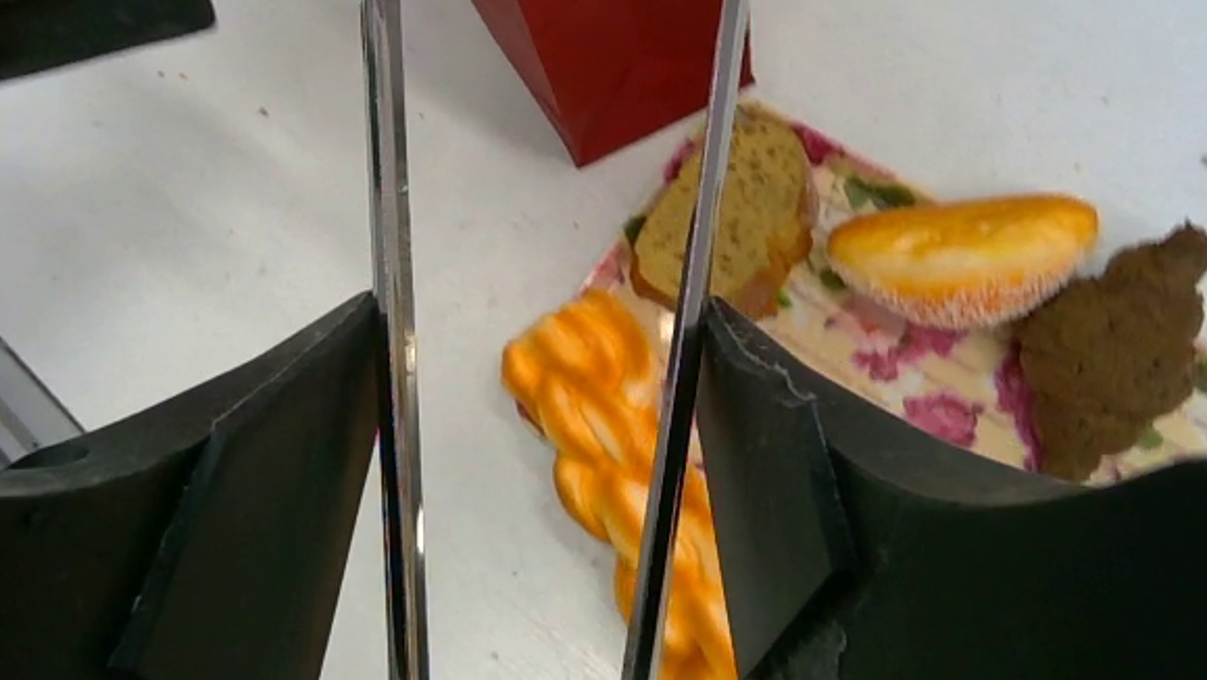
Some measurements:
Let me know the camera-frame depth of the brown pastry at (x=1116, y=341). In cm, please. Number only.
34.0
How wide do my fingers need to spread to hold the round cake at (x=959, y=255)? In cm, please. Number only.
5.8
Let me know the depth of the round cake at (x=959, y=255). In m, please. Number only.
0.355
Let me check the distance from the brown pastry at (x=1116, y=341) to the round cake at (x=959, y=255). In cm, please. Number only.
7.1
